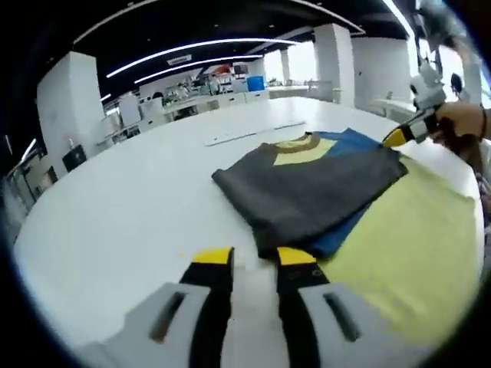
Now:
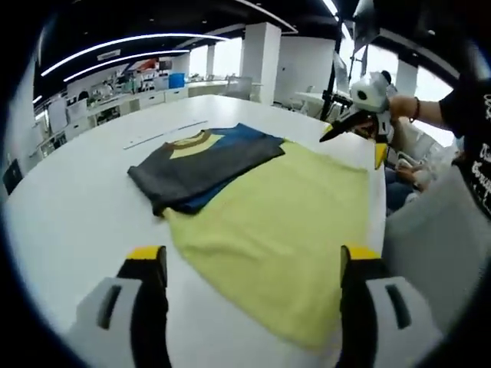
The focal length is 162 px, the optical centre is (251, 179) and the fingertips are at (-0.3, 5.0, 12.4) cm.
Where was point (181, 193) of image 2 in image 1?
[304, 224]
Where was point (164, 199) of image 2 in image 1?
[282, 233]
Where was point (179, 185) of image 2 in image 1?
[297, 210]
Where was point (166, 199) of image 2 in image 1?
[284, 233]
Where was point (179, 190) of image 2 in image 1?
[300, 218]
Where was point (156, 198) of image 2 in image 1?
[264, 226]
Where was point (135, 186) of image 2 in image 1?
[225, 199]
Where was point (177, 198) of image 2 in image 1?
[301, 232]
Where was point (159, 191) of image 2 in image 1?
[268, 215]
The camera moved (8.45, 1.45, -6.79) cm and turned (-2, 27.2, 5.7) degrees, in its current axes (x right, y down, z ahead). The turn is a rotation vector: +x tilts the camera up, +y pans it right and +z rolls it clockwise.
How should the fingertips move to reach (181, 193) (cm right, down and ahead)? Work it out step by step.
Match in image 1: (304, 224)
Lens distortion: too large to triangulate
Estimated depth ≈ 21.7 cm
Right of the camera ≈ -10.1 cm
Down from the camera ≈ 2.0 cm
From the fingertips = (right, down, depth) - fingertips = (-10.1, 2.0, 21.7) - (-0.3, 5.0, 12.4) = (-9.8, -3.0, 9.3) cm
Would closing now pinch that exact spot? no
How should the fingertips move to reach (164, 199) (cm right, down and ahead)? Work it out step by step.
Match in image 1: (282, 233)
Lens distortion: too large to triangulate
Estimated depth ≈ 19.8 cm
Right of the camera ≈ -12.0 cm
Down from the camera ≈ 2.7 cm
From the fingertips = (right, down, depth) - fingertips = (-12.0, 2.7, 19.8) - (-0.3, 5.0, 12.4) = (-11.7, -2.3, 7.4) cm
Would closing now pinch that exact spot? no
